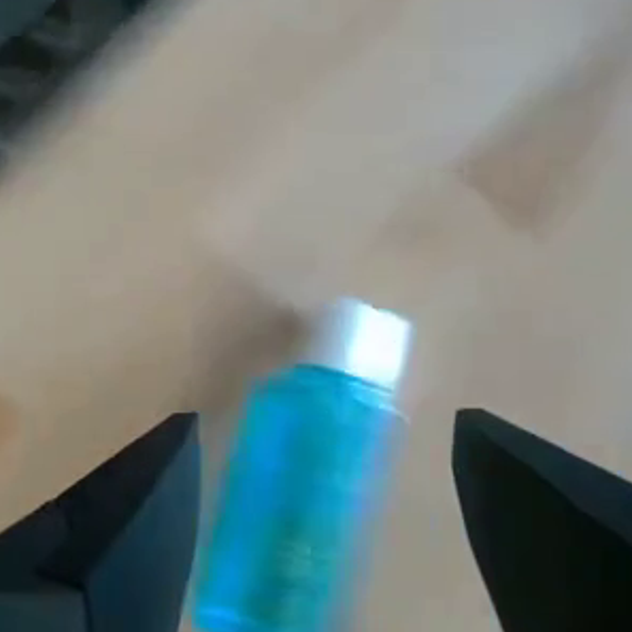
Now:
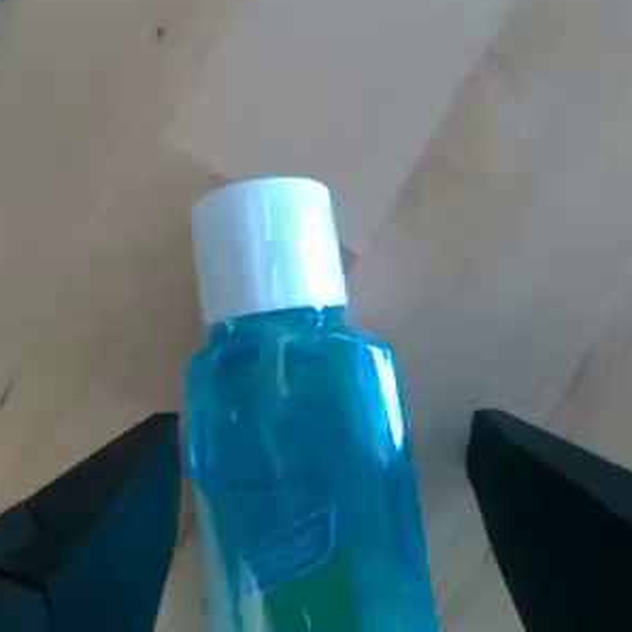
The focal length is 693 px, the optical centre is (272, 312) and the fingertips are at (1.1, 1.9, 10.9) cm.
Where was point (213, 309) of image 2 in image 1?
[308, 356]
